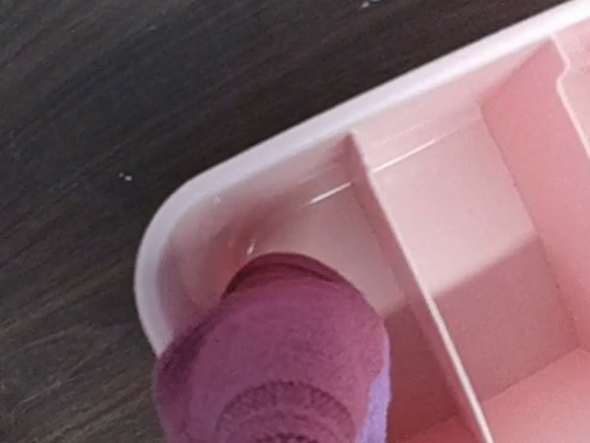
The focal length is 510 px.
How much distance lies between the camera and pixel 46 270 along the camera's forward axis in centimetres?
20.5

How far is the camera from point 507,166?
187mm

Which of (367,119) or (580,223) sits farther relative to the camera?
(580,223)

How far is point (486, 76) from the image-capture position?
127 mm

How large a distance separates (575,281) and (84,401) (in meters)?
0.208

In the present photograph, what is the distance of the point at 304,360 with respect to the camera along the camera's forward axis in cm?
8.4

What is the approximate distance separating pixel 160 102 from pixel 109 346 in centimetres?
10.5

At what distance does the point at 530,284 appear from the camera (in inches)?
7.46

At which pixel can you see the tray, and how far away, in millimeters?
[461, 223], 190 millimeters

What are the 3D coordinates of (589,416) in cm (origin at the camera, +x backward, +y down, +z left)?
(-14.0, 6.4, -9.6)

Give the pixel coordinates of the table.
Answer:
[52,105]

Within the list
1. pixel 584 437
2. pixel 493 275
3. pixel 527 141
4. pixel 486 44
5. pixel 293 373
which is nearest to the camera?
pixel 293 373

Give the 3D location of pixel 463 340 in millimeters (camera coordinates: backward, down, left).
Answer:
(-192, 47, -67)

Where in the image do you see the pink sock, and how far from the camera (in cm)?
(276, 422), 7.2 cm

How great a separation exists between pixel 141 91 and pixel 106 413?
14.0cm

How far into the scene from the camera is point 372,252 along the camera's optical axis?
195 millimetres

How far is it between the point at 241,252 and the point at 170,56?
87 mm

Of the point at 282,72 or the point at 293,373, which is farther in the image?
the point at 282,72

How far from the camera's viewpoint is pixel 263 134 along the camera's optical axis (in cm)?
19.8

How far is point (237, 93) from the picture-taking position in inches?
7.82
